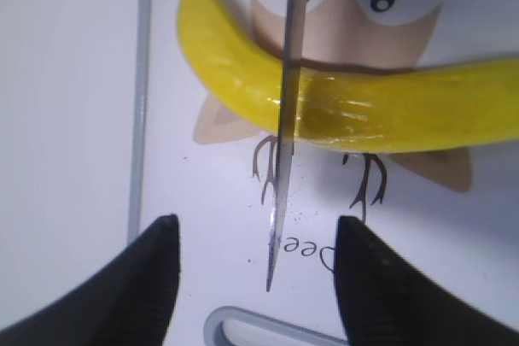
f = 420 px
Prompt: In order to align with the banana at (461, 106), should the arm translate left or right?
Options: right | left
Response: right

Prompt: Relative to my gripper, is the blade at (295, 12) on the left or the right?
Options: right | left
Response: right

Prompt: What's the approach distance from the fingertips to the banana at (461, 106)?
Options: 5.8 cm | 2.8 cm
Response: 5.8 cm

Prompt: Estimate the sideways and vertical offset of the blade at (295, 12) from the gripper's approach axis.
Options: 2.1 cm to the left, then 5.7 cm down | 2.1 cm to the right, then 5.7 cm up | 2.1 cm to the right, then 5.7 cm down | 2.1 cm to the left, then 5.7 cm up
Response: 2.1 cm to the right, then 5.7 cm up

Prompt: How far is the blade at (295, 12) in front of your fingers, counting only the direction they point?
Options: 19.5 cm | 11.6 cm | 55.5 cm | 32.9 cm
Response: 11.6 cm

